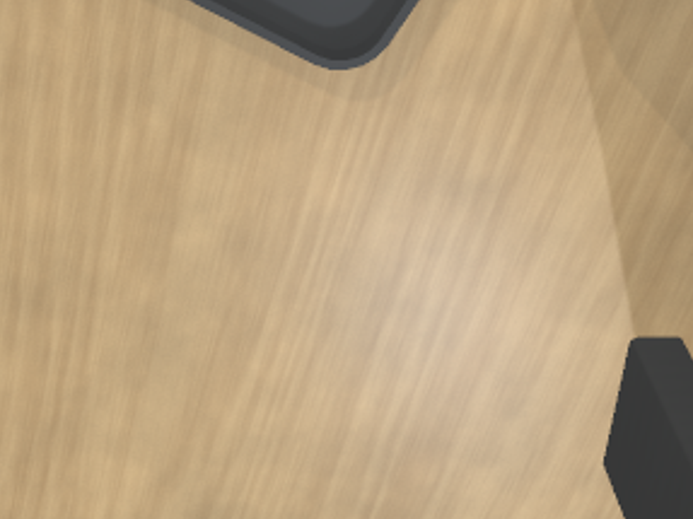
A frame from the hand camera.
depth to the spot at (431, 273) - 485 millimetres
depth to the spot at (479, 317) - 500 millimetres
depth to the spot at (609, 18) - 428 millimetres
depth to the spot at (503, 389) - 523 millimetres
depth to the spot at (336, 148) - 447 millimetres
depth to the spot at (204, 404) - 514 millimetres
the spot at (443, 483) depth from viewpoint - 553 millimetres
